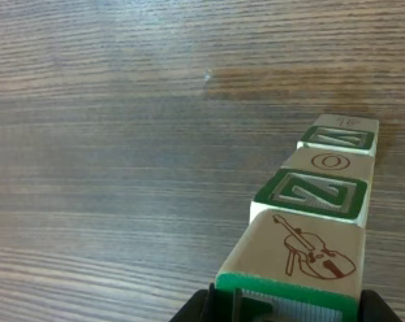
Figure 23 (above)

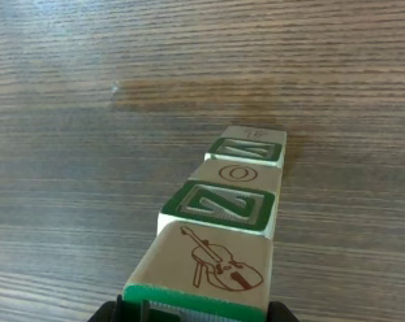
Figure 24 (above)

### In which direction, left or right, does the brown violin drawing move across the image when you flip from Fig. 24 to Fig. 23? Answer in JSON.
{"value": "right"}

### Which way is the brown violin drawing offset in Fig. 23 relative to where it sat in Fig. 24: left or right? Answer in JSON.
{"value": "right"}

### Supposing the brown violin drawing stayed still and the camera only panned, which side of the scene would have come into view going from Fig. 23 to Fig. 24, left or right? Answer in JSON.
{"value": "right"}

